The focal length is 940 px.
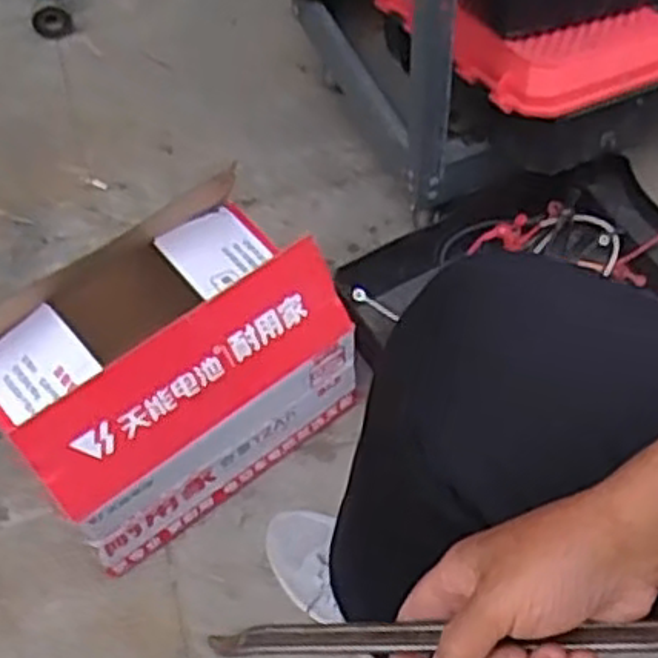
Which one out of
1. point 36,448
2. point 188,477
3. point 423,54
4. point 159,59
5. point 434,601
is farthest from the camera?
point 159,59

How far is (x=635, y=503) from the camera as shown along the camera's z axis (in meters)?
0.384

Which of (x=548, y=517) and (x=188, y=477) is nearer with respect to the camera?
(x=548, y=517)

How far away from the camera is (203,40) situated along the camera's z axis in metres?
1.355

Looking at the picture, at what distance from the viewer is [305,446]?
979 mm

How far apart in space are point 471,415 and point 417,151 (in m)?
0.612

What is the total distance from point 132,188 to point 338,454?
0.449 m

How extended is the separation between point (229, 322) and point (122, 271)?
0.134m

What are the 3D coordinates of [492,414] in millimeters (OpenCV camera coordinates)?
(88, 46, 499)

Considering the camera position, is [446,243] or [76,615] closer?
[76,615]

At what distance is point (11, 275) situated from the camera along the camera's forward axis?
1.120 metres

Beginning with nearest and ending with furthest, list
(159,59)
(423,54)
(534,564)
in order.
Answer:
1. (534,564)
2. (423,54)
3. (159,59)

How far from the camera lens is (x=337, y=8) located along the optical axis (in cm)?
118.2

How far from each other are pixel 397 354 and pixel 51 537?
0.569m

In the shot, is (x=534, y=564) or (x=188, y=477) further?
(x=188, y=477)

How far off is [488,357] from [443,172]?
1.890 feet

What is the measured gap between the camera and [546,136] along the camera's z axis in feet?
3.108

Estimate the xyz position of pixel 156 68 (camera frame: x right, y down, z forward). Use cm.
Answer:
(-22.4, -33.2, 134.2)

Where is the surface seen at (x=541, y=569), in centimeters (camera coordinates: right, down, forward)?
(9.0, 10.1, 38.4)

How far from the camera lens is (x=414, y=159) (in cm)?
107.2

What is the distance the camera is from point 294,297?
86.1 centimetres

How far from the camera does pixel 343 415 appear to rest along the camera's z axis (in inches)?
39.04

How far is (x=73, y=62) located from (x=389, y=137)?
492 mm
